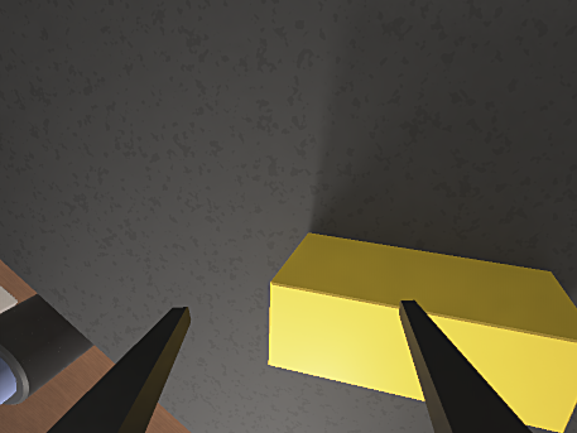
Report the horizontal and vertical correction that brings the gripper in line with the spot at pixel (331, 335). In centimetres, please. 1.6 centimetres to the right and 4.1 centimetres down
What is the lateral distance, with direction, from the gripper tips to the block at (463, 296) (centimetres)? 8.6 centimetres to the right
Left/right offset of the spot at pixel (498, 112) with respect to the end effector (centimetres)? 11.1 centimetres to the right
